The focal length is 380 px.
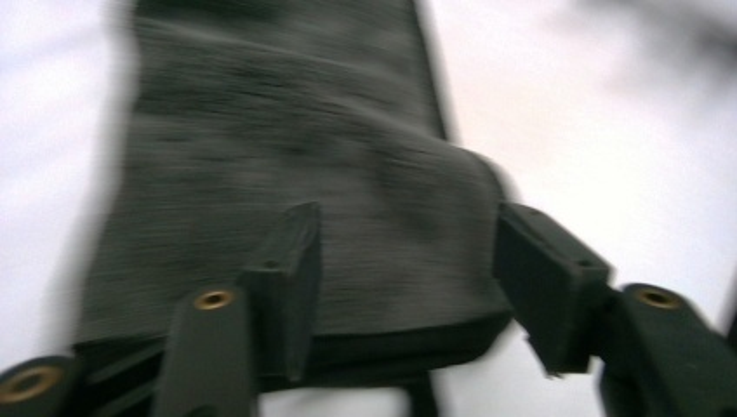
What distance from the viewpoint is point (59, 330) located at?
131 mm

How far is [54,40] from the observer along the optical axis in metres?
0.197

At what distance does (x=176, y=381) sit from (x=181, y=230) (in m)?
0.095

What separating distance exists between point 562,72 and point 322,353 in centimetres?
24.6

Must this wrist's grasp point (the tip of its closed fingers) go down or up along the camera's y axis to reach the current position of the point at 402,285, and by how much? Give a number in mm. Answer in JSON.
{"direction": "down", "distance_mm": 20}

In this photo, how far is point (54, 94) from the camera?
18.1 centimetres

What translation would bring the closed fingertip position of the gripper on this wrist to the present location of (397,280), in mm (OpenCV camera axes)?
(1, 19, 24)

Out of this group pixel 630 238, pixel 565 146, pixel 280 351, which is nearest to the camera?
pixel 280 351

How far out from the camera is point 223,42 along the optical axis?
17.9 cm

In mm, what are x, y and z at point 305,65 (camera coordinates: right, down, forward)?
(-31, -70, 183)

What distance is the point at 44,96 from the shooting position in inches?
7.07

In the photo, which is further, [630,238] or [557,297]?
[630,238]

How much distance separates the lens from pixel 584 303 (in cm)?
6.8

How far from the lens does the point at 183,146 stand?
0.160 metres

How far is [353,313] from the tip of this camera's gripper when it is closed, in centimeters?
3.2

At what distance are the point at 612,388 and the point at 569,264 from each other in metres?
0.021

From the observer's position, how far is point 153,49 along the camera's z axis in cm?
17.8

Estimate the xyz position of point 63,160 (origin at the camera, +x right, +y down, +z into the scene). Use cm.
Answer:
(-13.5, -2.1, 16.5)

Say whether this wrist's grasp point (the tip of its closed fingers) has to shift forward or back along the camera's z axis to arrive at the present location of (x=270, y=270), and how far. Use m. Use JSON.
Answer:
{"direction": "back", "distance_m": 0.046}

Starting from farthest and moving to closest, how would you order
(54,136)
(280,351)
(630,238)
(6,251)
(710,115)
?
1. (710,115)
2. (630,238)
3. (54,136)
4. (6,251)
5. (280,351)

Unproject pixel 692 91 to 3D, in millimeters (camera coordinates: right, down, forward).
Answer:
(233, -85, 270)

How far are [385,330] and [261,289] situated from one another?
6.3 centimetres

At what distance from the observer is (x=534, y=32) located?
0.275 m

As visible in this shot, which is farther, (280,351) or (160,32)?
(160,32)

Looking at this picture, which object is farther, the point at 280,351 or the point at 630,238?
the point at 630,238

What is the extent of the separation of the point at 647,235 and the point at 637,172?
1.68 inches

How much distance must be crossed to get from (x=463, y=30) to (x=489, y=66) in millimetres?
37
